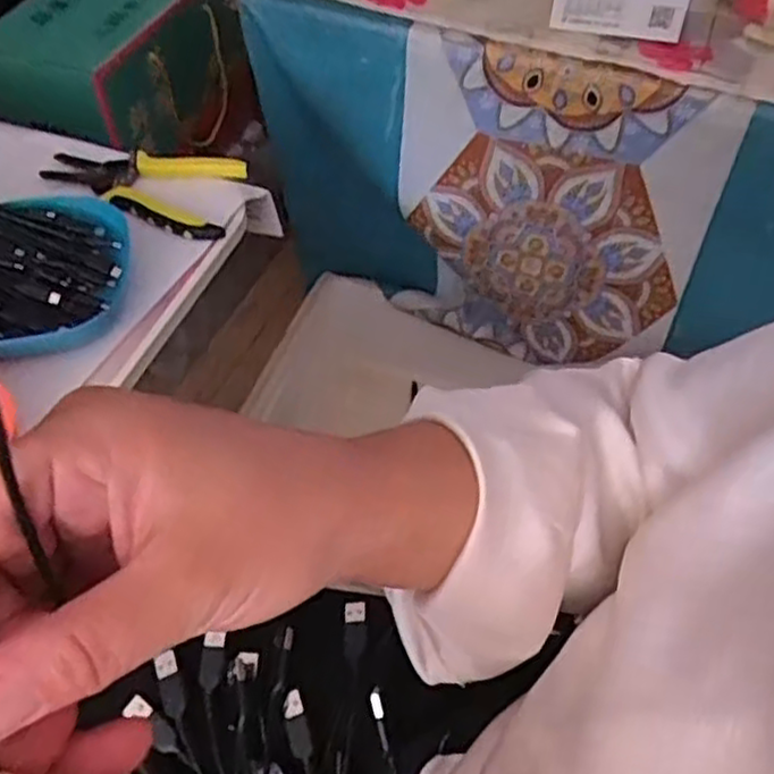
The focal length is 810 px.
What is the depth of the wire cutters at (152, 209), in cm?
62.3
